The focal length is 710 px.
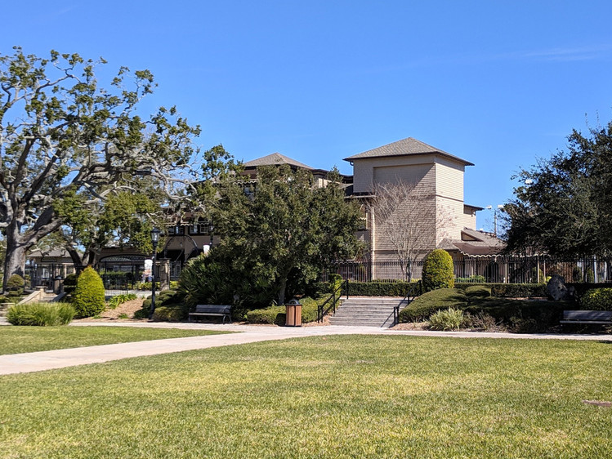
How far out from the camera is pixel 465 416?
798 cm

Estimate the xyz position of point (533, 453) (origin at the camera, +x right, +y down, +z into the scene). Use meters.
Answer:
(2.08, 2.05, 6.39)

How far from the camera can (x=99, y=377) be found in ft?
37.8

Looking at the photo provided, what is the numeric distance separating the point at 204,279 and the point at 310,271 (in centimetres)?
494

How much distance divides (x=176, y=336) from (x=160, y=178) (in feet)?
66.8

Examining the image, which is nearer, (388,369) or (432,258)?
(388,369)

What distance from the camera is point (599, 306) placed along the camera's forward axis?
74.5 ft

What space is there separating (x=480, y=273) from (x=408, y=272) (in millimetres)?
4146

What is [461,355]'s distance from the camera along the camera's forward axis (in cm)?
1456

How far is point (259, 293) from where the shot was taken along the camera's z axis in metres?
29.9

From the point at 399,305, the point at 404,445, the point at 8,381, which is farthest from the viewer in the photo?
the point at 399,305

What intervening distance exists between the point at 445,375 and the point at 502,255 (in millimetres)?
26935

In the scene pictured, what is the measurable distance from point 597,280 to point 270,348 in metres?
23.9

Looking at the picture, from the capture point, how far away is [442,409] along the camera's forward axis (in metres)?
8.44

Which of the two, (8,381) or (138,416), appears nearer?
(138,416)

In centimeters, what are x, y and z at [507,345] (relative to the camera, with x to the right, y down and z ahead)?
(493, 283, 1710)

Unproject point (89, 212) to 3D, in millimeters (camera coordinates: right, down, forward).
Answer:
(-12190, -944, 40171)

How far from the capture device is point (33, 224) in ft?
139

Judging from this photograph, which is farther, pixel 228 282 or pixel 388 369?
pixel 228 282

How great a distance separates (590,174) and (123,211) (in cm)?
2661

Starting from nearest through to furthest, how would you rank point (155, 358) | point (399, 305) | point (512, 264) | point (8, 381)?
point (8, 381)
point (155, 358)
point (399, 305)
point (512, 264)

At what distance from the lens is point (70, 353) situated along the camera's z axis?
53.1ft

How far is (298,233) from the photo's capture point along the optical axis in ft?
94.6
